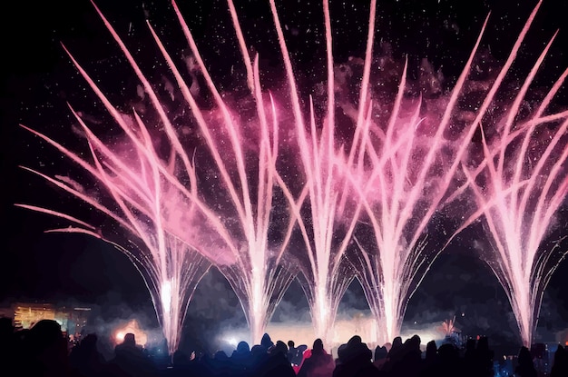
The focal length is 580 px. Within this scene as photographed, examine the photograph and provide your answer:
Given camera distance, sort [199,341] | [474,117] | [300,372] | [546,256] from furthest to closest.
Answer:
1. [199,341]
2. [546,256]
3. [474,117]
4. [300,372]

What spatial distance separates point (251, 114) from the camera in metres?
16.7

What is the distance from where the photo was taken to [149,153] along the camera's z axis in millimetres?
17047

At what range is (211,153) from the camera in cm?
1739

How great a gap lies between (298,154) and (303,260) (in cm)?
928

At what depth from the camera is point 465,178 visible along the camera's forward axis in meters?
17.9

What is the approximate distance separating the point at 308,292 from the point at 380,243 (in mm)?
12922

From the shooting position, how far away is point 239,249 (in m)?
21.5

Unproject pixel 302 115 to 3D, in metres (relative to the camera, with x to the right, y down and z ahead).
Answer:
(0.53, -2.07, 16.45)

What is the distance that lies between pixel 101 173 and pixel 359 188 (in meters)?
7.68

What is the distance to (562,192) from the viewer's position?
54.8 ft

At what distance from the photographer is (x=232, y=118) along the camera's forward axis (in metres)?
16.5

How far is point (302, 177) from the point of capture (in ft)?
60.8

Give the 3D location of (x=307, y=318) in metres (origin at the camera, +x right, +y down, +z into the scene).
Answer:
(1.24, 6.98, 31.00)

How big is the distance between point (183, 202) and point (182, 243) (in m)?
1.62

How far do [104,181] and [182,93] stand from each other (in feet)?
12.7

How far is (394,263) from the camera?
59.6 ft

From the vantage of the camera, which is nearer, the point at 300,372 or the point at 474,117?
the point at 300,372

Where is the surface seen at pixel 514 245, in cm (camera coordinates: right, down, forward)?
(695, 172, 1734)

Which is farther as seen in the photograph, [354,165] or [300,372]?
[354,165]

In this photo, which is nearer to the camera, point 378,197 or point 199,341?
point 378,197

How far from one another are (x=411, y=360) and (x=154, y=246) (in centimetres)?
1316

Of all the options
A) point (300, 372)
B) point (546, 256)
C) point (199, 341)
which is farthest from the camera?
point (199, 341)
